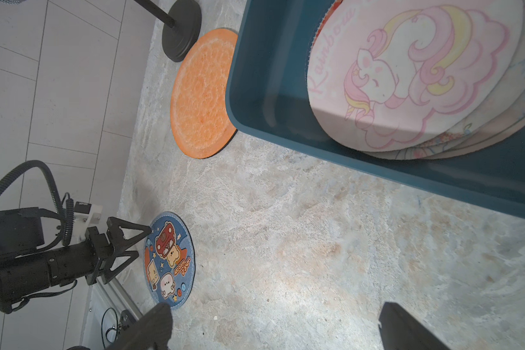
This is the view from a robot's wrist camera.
<question>Along the line the hand is pointing, how far ahead of the fingertips does the blue cartoon coaster seen at [170, 252] lie?
1) 44 centimeters
2) 28 centimeters</question>
<answer>2) 28 centimeters</answer>
<question>Along the line the hand is pointing, how far ahead of the fingertips does the orange coaster seen at [202, 126] lie?
1) 34 centimeters
2) 210 centimeters
3) 63 centimeters
4) 115 centimeters</question>
<answer>1) 34 centimeters</answer>
<question>Along the line the hand is pointing, how far ahead of the fingertips does the pink unicorn coaster seen at [413, 49] lie?
1) 18 centimeters
2) 8 centimeters</question>
<answer>1) 18 centimeters</answer>
<question>For alignment with the blue cartoon coaster seen at [170, 252], what lateral step should the arm take?
1) 22 centimeters left
2) 22 centimeters right</question>
<answer>1) 22 centimeters left</answer>
<question>If I want the fingers aimed exactly at the orange coaster seen at [202, 126], how do I shift them without going forward?
1) 14 centimeters left / 0 centimeters up
2) 14 centimeters right / 0 centimeters up</question>
<answer>1) 14 centimeters left / 0 centimeters up</answer>
<question>teleop check: sideways distance from claw to the pink unicorn coaster seen at [413, 49]?
1) 13 centimeters left
2) 13 centimeters right</question>
<answer>2) 13 centimeters right</answer>
